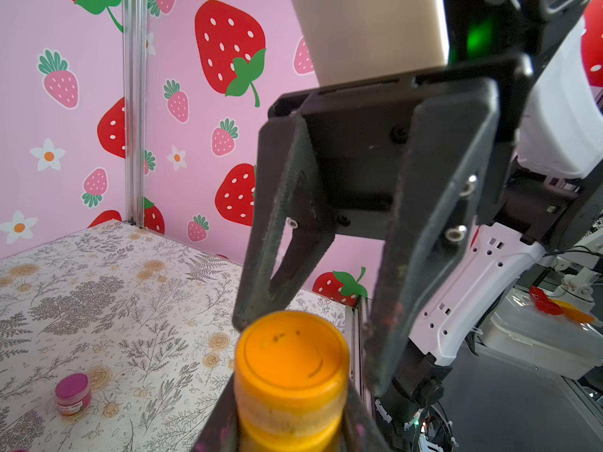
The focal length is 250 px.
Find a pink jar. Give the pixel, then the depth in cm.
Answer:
(73, 393), 30.1 cm

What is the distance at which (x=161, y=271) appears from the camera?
58.0 centimetres

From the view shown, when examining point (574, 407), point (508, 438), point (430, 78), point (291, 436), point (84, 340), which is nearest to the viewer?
point (291, 436)

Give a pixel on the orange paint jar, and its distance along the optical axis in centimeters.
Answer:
(291, 410), 5.8 centimeters

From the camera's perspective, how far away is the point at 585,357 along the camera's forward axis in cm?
58.9

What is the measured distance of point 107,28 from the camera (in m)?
0.556

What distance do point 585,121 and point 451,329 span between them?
25.4cm

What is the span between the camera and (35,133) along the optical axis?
1.606ft

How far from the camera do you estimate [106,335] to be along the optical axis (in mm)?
414

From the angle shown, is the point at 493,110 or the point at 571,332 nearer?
the point at 493,110

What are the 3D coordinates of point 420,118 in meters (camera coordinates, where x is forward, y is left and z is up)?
(0.080, -0.037, 0.031)

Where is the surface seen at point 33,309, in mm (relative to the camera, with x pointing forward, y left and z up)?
(419, 450, -131)

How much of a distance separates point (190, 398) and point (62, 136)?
560 millimetres

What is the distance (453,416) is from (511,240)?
0.339 m

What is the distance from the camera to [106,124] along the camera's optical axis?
61.6 cm

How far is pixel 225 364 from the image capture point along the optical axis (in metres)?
0.423

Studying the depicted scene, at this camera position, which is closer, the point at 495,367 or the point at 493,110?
the point at 493,110

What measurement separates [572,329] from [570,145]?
60.9 centimetres

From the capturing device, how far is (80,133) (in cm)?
56.5
